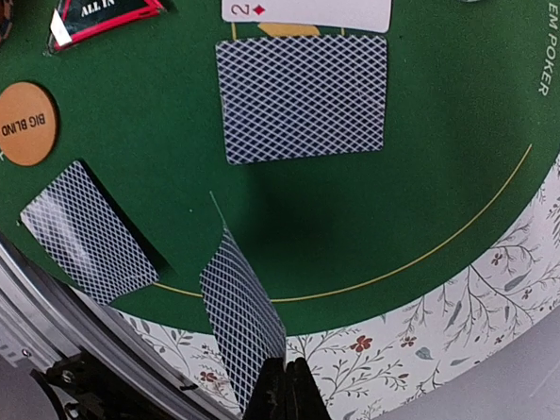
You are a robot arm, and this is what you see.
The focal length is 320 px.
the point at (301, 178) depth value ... 7 inches.
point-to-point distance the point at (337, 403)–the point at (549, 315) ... 11 inches.
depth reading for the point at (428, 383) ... 11 inches.
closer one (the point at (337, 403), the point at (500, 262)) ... The point at (500, 262).
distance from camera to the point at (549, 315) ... 11 inches.
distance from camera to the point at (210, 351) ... 9 inches.
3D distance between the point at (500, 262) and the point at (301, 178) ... 7 inches.
